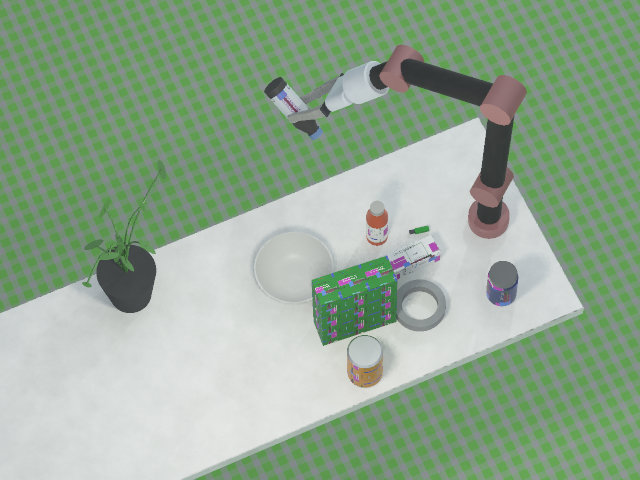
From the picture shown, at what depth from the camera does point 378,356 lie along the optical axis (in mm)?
5271

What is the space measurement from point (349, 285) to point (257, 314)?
28.4cm

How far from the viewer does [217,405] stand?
534.9 cm

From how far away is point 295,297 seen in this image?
544.5 centimetres

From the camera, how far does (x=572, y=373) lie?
620.3 centimetres

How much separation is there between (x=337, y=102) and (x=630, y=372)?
123.0 cm

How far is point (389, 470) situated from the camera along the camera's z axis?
20.020ft

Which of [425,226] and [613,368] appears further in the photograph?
[613,368]

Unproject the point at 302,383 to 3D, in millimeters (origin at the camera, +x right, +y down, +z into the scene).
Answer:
(-36, 297, 5367)

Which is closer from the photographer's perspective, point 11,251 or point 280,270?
point 280,270

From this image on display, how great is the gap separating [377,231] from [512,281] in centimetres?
30.9

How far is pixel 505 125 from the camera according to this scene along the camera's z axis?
5090 mm

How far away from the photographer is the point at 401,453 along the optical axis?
6121 millimetres

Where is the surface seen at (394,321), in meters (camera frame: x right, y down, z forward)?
(0.156, 0.170, 5.419)

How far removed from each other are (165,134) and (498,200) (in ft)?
4.607

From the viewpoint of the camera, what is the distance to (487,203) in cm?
537.2
